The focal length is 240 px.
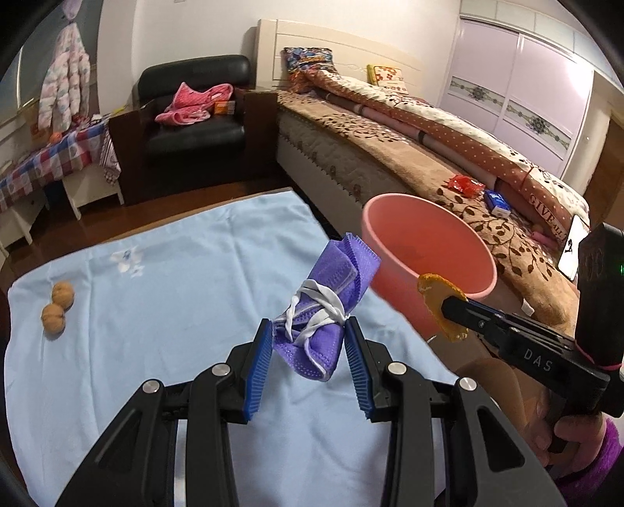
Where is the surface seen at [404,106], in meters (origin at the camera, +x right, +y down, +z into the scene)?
(0.373, -0.629, 0.750)

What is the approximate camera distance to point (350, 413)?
0.176 meters

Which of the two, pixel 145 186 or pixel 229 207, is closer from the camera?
pixel 229 207

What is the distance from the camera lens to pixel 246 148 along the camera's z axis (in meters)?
1.180

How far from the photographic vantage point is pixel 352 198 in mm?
802

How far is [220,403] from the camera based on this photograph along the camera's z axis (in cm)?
6.2

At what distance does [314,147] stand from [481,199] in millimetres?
702

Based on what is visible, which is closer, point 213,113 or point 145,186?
point 145,186

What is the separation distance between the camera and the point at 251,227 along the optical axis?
0.313 meters

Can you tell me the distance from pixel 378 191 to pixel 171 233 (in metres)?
0.583

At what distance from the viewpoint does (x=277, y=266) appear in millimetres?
282

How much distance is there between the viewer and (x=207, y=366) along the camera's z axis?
0.190 m

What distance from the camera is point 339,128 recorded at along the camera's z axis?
0.768 m

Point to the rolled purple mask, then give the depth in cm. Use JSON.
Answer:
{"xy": [324, 312], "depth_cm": 11.8}

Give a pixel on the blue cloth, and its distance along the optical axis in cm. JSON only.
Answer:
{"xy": [156, 273], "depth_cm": 24.4}

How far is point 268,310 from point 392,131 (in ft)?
2.879

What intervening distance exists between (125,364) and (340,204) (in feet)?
2.751

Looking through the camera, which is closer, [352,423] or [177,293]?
[352,423]

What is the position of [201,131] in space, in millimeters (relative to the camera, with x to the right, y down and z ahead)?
(-566, -695, 1025)
